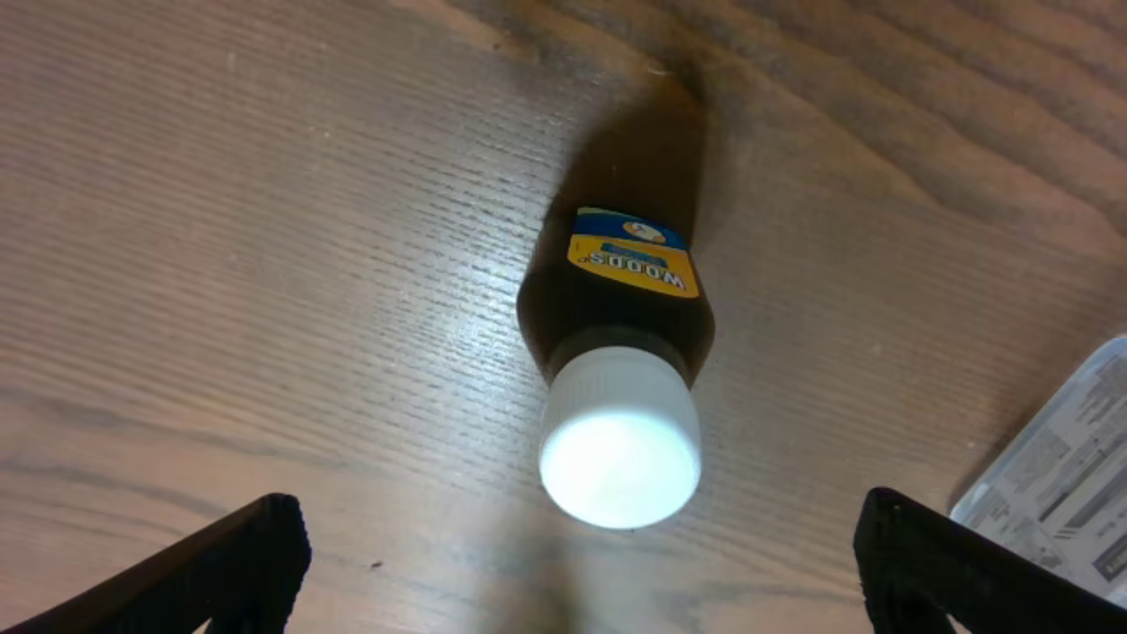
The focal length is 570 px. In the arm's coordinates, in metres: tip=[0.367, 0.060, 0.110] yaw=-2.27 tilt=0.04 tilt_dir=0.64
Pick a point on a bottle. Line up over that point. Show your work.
Bottle: at (611, 305)
Going straight down, the gripper lands at: (565, 477)
Offset right in the picture ≈ 0.009 m
Offset up in the picture ≈ 0.019 m
Picture right, in the arm's axes = (cos(yaw), sin(yaw)) = (cos(-2.27), sin(-2.27)) = (-0.644, -0.765)
Picture up, in the arm's axes = (-sin(yaw), cos(yaw)) = (0.765, -0.644)
Move = offset right × picture right + offset up × picture up = 0.009 × (-0.644, -0.765) + 0.019 × (0.765, -0.644) = (0.009, -0.019) m
Target = tip + move = (0.367, 0.060) + (0.009, -0.019) = (0.376, 0.041) m
Distance to move = √(0.009² + (-0.019)²) = 0.021 m
Lined up to begin with (within 0.02 m)? 0.021 ≥ 0.02, so no
